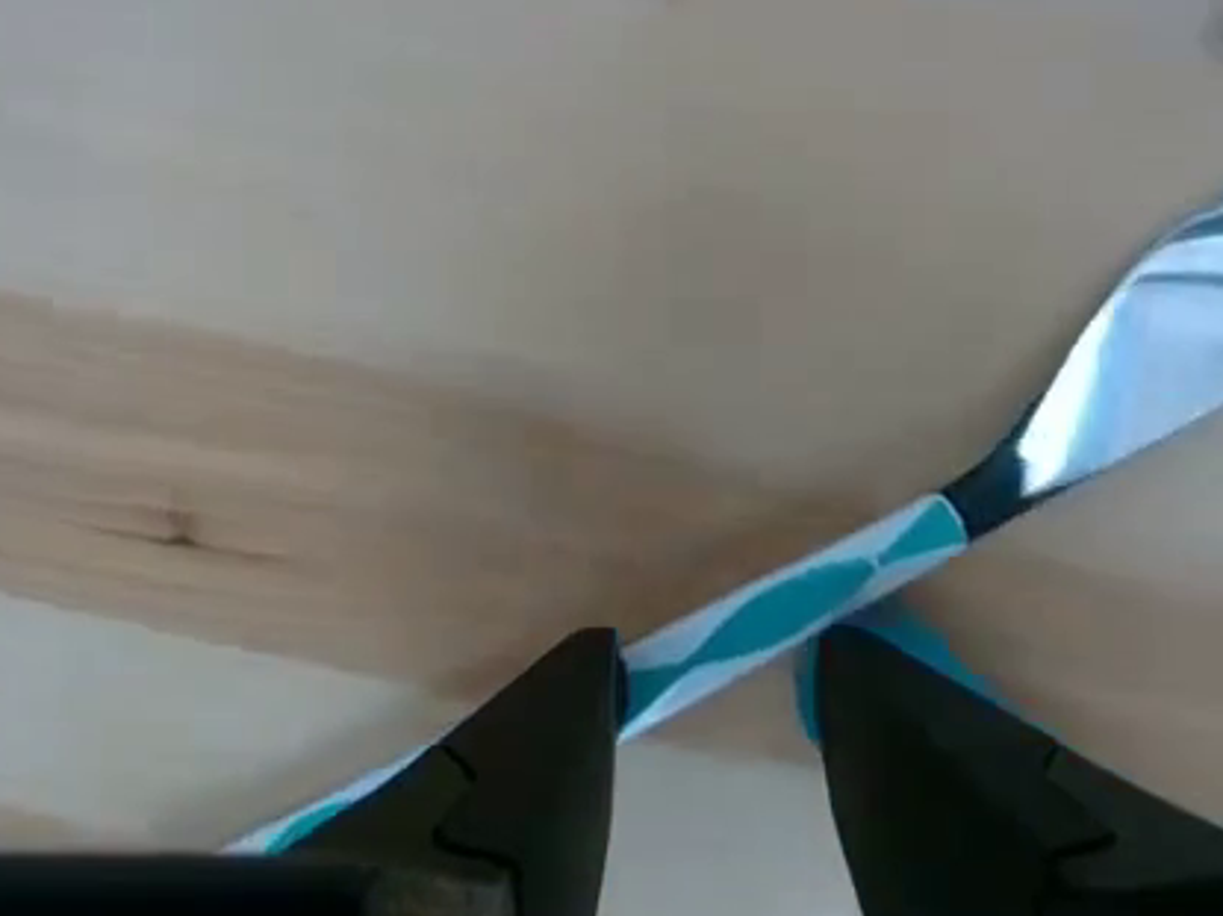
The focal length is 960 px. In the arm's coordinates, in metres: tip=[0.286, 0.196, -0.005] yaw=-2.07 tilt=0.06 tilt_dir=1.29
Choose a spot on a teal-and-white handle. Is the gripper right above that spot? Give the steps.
Teal-and-white handle: at (779, 611)
Where the gripper would land: (729, 661)
Gap right in the image ≈ 0.005 m
Gap up in the image ≈ 0.007 m
Image right, in the arm's axes = (cos(yaw), sin(yaw)) = (cos(-2.07), sin(-2.07)) = (-0.479, -0.878)
Image up, in the arm's axes = (-sin(yaw), cos(yaw)) = (0.878, -0.479)
Move = gap right · image right + gap up · image up = 0.005 · (-0.479, -0.878) + 0.007 · (0.878, -0.479) = (0.004, -0.008) m
Goal = tip + move = (0.286, 0.196) + (0.004, -0.008) = (0.290, 0.188) m
Distance to move = √(0.004² + (-0.008)²) = 0.009 m
Lined up (within 0.02 m)? 0.009 < 0.02, so yes
